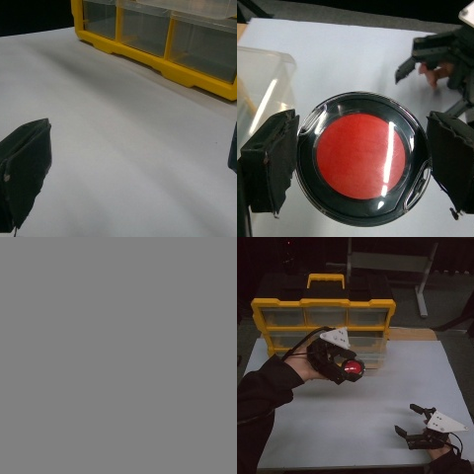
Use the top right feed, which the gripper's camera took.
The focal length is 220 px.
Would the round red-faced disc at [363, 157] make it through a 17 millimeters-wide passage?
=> No
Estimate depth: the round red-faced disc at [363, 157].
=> 3.3 inches
